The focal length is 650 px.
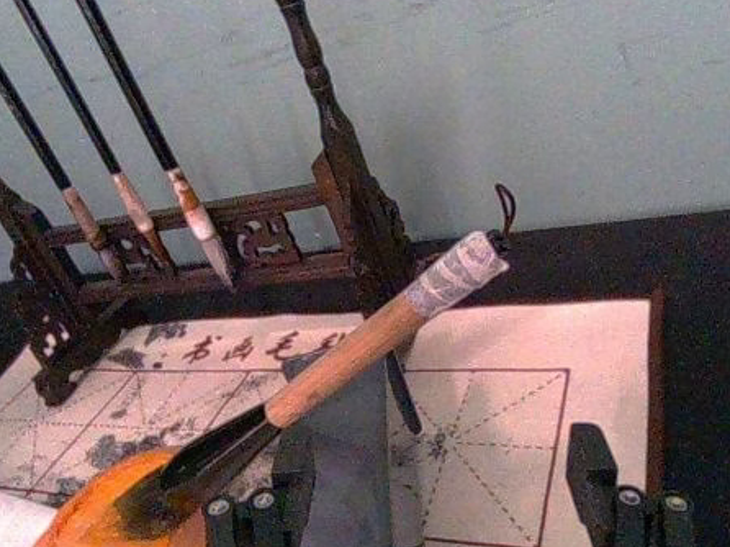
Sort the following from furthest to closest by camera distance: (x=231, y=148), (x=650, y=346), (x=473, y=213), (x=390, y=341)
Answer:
(x=231, y=148) > (x=473, y=213) > (x=650, y=346) > (x=390, y=341)

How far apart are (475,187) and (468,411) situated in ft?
0.599

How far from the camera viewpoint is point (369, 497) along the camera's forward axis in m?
0.221

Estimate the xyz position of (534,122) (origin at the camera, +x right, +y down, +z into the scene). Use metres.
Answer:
(0.109, -0.097, 0.404)

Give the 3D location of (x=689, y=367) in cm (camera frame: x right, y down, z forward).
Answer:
(15.3, 4.5, 29.5)

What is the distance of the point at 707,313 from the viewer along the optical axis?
1.043 ft

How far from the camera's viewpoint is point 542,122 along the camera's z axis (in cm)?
40.2

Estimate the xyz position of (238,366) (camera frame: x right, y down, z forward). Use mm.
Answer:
(-81, 59, 427)

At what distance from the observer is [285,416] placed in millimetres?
245

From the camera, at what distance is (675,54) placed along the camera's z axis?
0.350 metres

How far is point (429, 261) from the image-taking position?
0.452 metres

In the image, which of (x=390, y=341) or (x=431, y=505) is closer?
(x=390, y=341)

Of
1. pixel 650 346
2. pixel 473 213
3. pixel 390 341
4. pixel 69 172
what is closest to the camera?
pixel 390 341

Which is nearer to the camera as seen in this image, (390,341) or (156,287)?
(390,341)

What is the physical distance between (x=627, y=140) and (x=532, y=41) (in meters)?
0.086

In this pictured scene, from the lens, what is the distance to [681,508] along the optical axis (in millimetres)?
132

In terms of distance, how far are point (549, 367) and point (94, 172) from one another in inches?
17.04

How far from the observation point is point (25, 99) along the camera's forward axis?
54.7 cm

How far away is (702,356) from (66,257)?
0.403 meters

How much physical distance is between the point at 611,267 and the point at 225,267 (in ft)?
0.757

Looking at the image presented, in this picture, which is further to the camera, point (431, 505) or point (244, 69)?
point (244, 69)

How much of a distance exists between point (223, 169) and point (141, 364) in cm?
16.3

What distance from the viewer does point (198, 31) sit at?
45.4 centimetres
